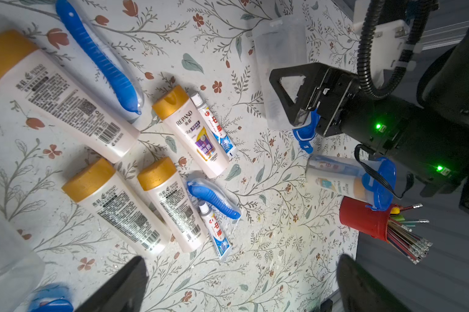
Seen from the wrist camera, the toothpaste tube at pixel (224, 140) is offset from the fingertips by 0.020 m left.
The left/right displacement of the bottle at pixel (13, 66) relative to the tool tip is 0.170 m left.
The up/down move of the end effector in its own frame that lines it up with the bottle at pixel (13, 66) is 0.070 m up.
The remaining forward travel before the fingers are even with the bottle at pixel (13, 66) is 0.104 m.
The axial distance from the jaws to the toothpaste tube at pixel (224, 140) is 0.208 m.
